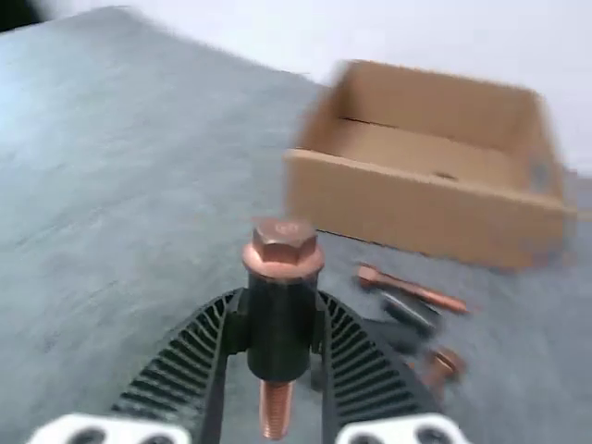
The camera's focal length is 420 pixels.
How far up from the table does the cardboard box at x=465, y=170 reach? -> 6.8cm
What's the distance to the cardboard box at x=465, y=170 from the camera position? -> 40.3cm
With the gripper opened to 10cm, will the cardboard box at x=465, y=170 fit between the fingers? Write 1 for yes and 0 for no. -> 0
